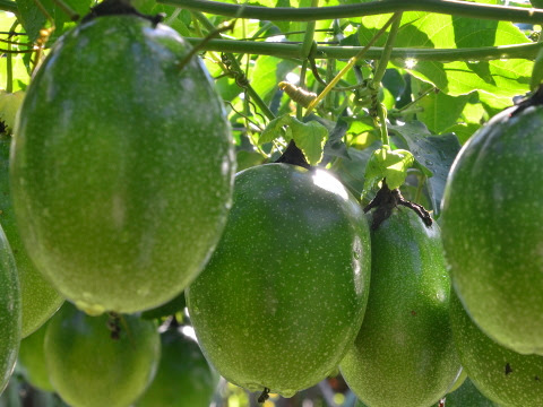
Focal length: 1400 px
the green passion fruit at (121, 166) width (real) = 5.5 cm
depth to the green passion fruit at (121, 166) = 34.2 cm
